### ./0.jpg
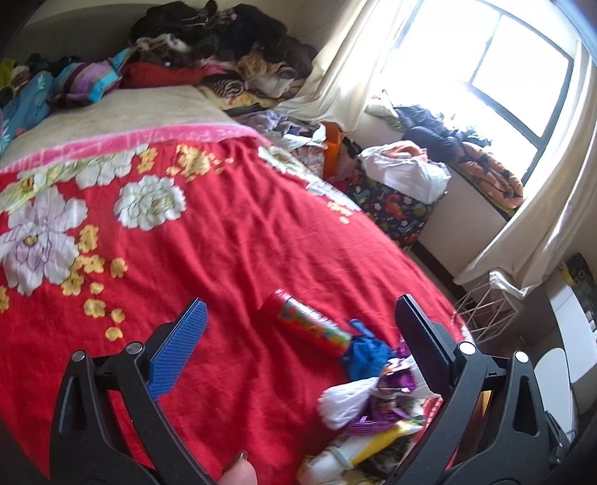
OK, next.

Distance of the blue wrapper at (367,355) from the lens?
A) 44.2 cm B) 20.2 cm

B

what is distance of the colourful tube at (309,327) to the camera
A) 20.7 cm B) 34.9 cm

A

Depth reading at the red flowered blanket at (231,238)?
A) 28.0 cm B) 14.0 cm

A

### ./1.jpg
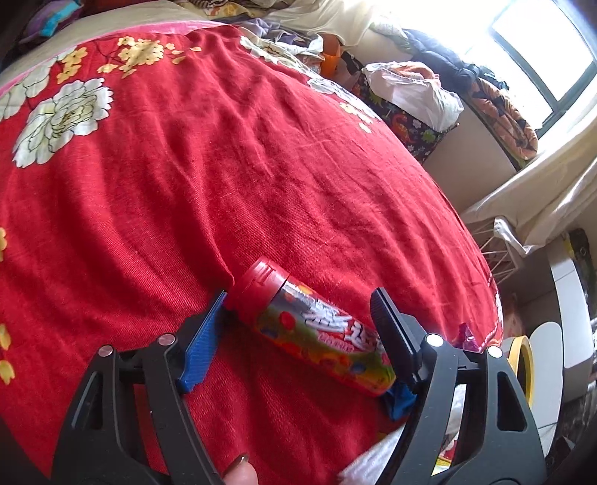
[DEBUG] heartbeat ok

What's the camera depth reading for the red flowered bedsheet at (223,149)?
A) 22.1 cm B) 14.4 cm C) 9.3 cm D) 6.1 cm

B

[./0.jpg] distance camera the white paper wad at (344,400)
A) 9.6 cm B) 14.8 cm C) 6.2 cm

B

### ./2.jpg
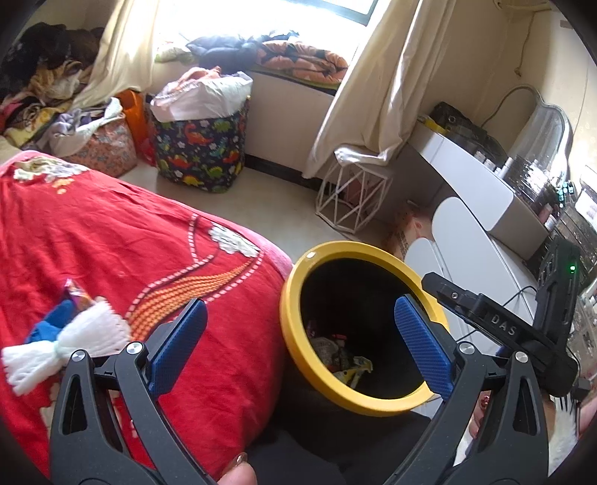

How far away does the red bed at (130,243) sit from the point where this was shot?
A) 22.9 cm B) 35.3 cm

A

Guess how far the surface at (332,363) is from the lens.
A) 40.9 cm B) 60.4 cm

A

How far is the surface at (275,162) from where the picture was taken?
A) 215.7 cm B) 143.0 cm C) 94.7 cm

B

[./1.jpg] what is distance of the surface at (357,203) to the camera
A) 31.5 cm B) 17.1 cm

B

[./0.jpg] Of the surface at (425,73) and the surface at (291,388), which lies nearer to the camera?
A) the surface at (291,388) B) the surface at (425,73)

A

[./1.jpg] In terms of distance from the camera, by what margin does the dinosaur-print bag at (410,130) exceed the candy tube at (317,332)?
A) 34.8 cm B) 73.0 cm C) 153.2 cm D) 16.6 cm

B

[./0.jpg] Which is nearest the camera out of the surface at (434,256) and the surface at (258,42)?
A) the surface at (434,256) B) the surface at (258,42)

B

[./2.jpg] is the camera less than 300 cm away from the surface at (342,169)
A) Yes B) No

A

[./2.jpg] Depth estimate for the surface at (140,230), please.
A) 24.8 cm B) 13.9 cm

A

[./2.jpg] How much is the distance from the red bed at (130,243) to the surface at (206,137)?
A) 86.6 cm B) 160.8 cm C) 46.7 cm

A

